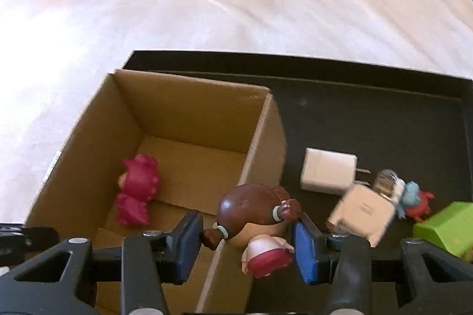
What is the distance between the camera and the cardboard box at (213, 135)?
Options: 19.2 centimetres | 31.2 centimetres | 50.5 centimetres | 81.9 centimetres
31.2 centimetres
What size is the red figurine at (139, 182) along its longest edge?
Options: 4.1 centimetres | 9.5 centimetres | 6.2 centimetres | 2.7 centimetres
6.2 centimetres
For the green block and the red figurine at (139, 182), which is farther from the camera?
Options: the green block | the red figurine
the red figurine
